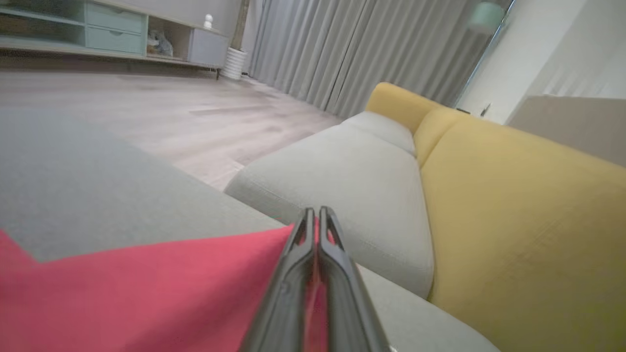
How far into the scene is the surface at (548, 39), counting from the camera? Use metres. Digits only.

1.28

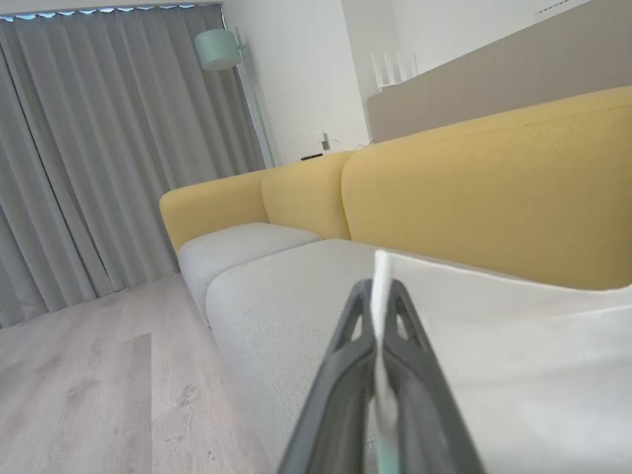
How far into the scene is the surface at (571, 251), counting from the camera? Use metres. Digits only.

0.65

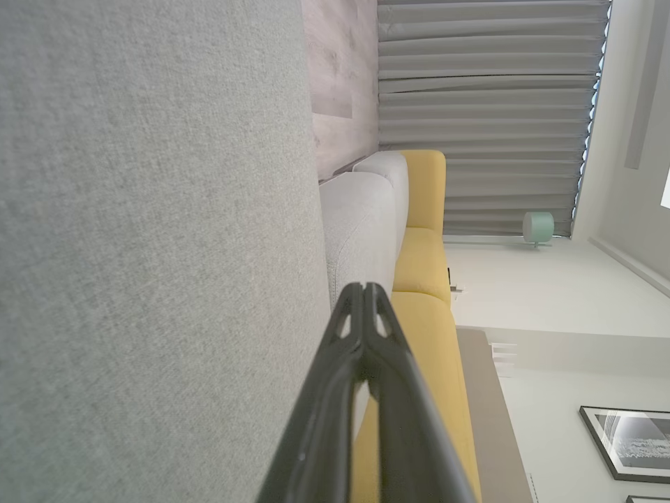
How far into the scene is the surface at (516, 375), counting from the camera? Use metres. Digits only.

1.86

